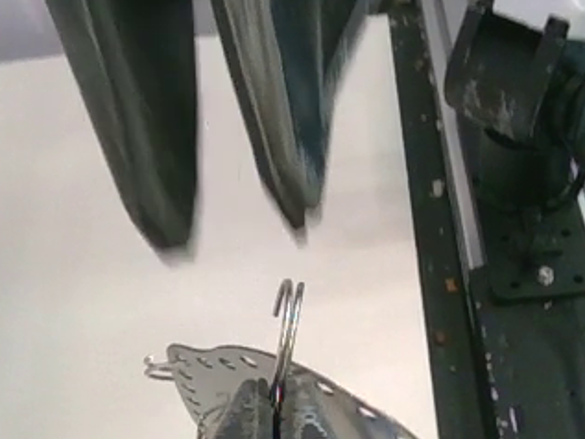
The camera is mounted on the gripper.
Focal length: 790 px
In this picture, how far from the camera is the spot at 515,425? approximately 45.6 cm
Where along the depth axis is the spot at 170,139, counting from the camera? approximately 13.0 cm
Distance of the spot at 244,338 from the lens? approximately 52.9 cm
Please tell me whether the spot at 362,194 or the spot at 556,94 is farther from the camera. the spot at 362,194
